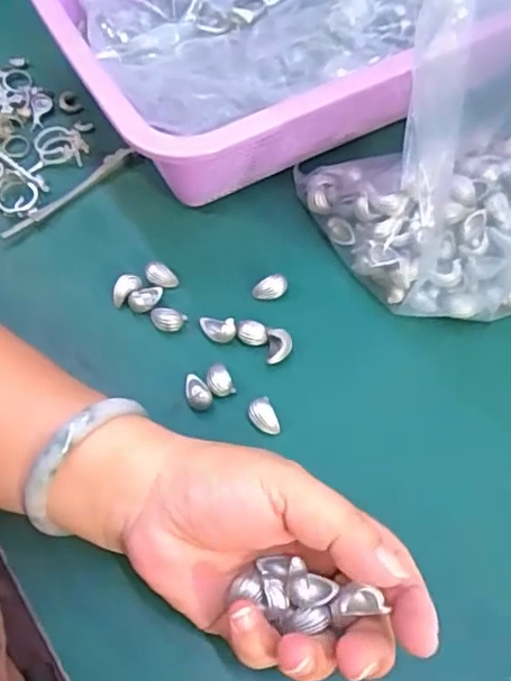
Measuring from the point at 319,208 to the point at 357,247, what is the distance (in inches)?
1.36

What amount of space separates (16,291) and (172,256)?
0.301ft

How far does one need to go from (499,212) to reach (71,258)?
0.788ft

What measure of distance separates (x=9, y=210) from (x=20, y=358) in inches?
5.43

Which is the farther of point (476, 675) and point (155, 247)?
point (155, 247)

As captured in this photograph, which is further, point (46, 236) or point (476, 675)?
point (46, 236)

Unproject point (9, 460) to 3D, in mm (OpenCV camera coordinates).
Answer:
(-107, 52, 273)

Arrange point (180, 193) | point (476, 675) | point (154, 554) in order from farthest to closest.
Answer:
point (180, 193), point (476, 675), point (154, 554)

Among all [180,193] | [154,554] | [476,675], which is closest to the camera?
[154,554]

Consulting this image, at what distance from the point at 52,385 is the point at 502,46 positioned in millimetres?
298

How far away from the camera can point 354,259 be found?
383 millimetres

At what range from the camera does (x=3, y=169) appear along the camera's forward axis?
0.400m

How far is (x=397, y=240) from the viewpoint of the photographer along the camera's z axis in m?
0.374

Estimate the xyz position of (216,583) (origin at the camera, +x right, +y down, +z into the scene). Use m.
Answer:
(-0.016, 0.098, 0.257)

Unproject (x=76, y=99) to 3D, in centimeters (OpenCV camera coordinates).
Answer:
(-12.1, -16.1, 43.6)

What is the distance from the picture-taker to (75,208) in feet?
1.306

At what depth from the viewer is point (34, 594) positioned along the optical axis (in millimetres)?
292

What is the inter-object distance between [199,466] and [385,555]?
0.075m

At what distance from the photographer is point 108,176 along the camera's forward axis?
0.409m

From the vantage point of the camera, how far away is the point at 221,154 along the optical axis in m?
0.324

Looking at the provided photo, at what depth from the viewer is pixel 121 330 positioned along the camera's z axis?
362 mm

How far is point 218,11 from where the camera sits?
0.433 m

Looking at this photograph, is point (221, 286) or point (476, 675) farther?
point (221, 286)
